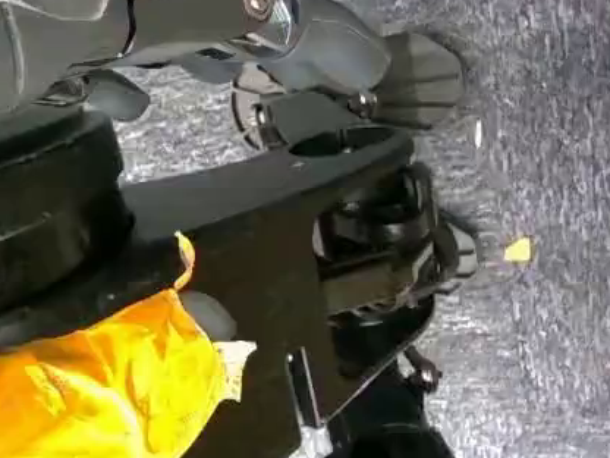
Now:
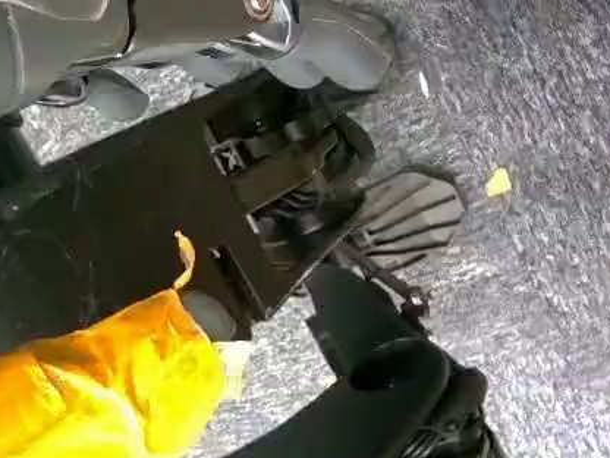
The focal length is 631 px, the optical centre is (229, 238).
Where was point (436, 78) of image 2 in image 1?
[492, 132]
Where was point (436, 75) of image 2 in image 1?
[493, 129]
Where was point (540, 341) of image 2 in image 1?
[505, 405]
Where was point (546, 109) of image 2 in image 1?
[590, 195]
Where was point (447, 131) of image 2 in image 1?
[486, 186]
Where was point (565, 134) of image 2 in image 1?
[599, 224]
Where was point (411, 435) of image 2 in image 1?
out of view
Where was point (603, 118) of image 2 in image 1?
out of view
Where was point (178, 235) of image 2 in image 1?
moved
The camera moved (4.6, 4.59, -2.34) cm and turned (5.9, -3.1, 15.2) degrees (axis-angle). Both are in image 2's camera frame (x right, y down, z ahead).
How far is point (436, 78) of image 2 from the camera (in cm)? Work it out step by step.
Match in image 1: (492, 132)
Lens distortion: small
With the camera's turn undone = (492, 132) rotated by (-5.9, 3.1, -15.2) degrees = (499, 126)
Parallax in x = 499 - 436 = 63 px
Pixels from centre = 499 - 229 = 270 px
Depth = (focal length * move right - pixels from centre * move ahead) / parallax = (631 * 4.6 - 270 * (-2.34)) / 63 = (2902.6 - (-631.8)) / 63 = 3534.4 / 63 = 56.1 cm
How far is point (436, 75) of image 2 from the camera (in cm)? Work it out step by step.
Match in image 1: (493, 129)
Lens distortion: small
With the camera's turn undone = (493, 129) rotated by (-5.9, 3.1, -15.2) degrees = (499, 123)
Parallax in x = 499 - 436 = 63 px
Pixels from centre = 499 - 229 = 270 px
Depth = (focal length * move right - pixels from centre * move ahead) / parallax = (631 * 4.6 - 270 * (-2.34)) / 63 = (2902.6 - (-631.8)) / 63 = 3534.4 / 63 = 56.1 cm
